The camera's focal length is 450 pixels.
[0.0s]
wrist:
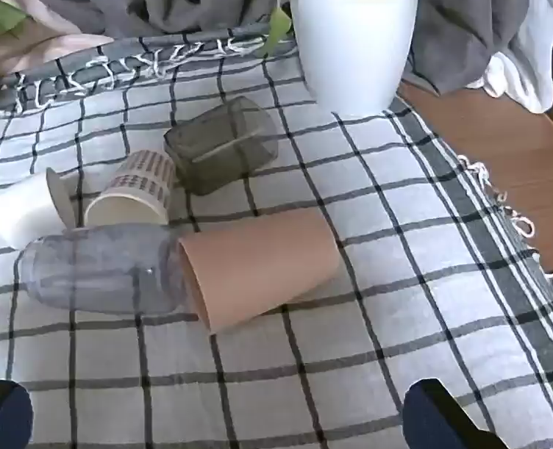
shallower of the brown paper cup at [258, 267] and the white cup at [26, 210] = the brown paper cup
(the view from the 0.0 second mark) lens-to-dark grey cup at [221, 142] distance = 408 mm
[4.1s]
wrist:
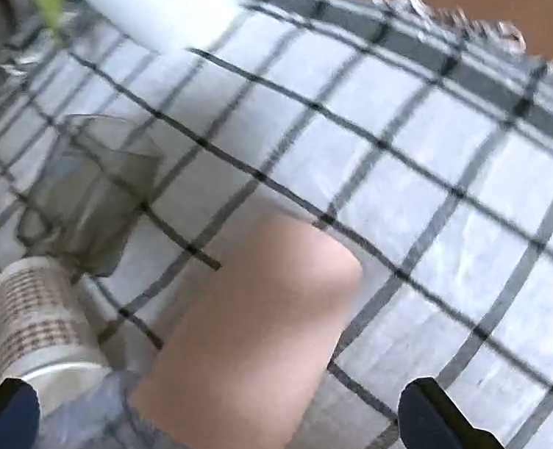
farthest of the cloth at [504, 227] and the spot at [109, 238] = the spot at [109, 238]
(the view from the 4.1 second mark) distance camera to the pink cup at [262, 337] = 176 mm
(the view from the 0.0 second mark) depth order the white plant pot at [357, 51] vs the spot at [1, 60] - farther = the spot at [1, 60]
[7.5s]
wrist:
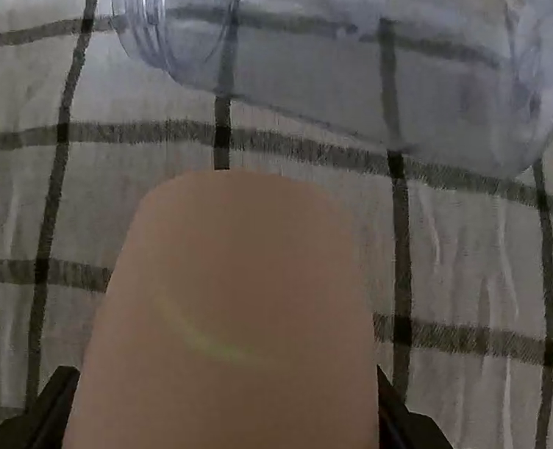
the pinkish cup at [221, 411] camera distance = 70 mm
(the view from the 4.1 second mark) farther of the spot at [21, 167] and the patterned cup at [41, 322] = the spot at [21, 167]
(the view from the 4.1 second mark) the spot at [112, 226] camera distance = 266 mm
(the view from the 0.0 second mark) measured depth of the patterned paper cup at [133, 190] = 348 mm
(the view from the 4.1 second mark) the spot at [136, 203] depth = 286 mm
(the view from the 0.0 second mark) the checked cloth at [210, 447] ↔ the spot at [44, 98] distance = 528 mm
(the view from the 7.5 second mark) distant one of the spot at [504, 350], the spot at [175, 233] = the spot at [504, 350]
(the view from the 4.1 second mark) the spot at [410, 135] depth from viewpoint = 262 mm
